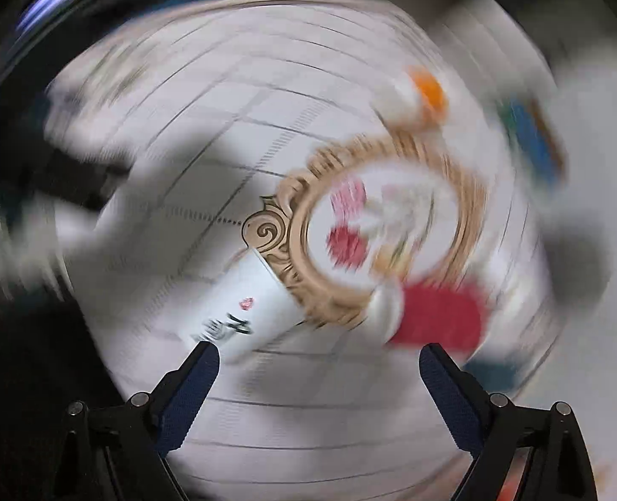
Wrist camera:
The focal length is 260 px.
Between pixel [163, 219] and pixel [451, 459], the one closer to the camera is pixel [163, 219].
Between pixel [190, 234] and pixel [368, 123], the one closer to the camera is pixel [190, 234].
Pixel [321, 295] and pixel [223, 306] sit about 104 mm from each other.
